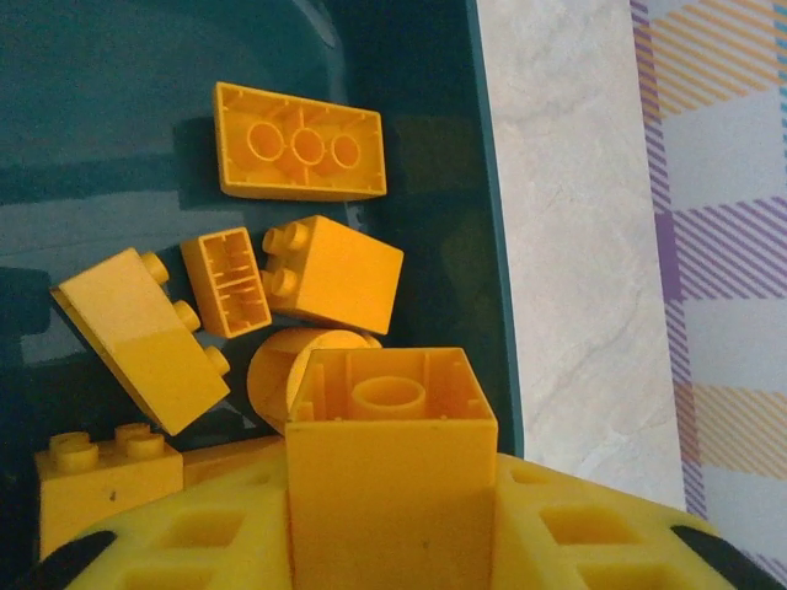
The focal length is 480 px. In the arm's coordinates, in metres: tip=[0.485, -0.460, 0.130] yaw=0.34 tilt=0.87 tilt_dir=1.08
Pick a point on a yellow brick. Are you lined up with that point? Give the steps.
Yellow brick: pixel (392, 411)
Going straight down, the gripper lands at: (206, 418)
Error right in the image ≈ -0.010 m, after correcting for the viewing angle (in raw pixels, the point is right of the landing spot)
Error up in the image ≈ 0.015 m
Image right, in the arm's axes = (cos(yaw), sin(yaw)) = (cos(0.34), sin(0.34)) = (0.943, 0.333)
Image up, in the arm's axes = (-sin(yaw), cos(yaw)) = (-0.333, 0.943)
Move = error right * image right + error up * image up = -0.010 * (0.943, 0.333) + 0.015 * (-0.333, 0.943) = (-0.014, 0.011) m
Target = tip + move = (0.485, -0.460) + (-0.014, 0.011) = (0.471, -0.449) m
Distance to move = sqrt((-0.014)^2 + 0.011^2) = 0.018 m
Lined up (within 0.02 m)? 0.018 < 0.02, so yes
